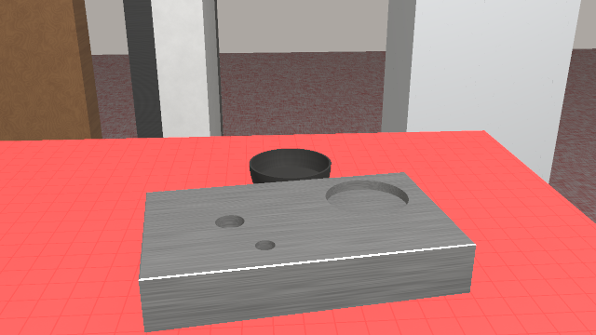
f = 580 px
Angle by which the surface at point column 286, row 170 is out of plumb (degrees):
88°
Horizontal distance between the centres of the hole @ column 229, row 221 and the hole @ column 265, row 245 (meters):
0.029 m
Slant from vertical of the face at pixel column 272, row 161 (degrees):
10°
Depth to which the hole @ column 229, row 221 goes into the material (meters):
0.007 m
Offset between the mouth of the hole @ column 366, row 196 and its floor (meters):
0.005 m
